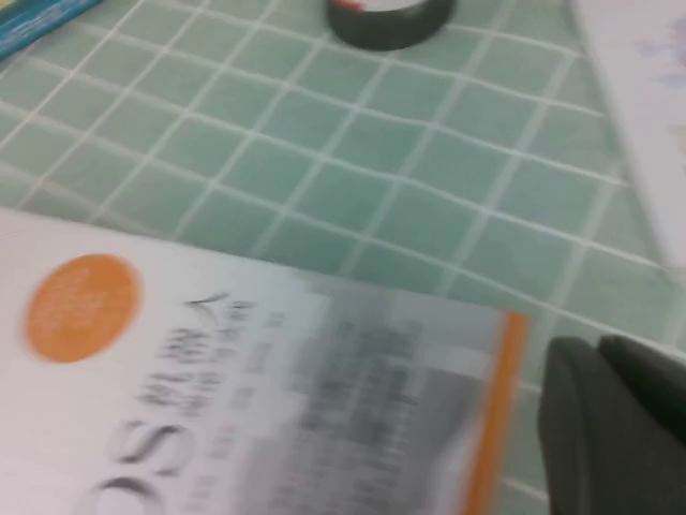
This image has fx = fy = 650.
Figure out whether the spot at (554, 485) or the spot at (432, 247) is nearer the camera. the spot at (554, 485)
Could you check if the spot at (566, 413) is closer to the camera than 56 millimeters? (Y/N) N
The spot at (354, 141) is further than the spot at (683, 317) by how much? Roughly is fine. 83 millimeters
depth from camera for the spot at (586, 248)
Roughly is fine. 295 millimeters
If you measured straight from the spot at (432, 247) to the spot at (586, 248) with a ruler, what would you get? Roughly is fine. 69 millimeters
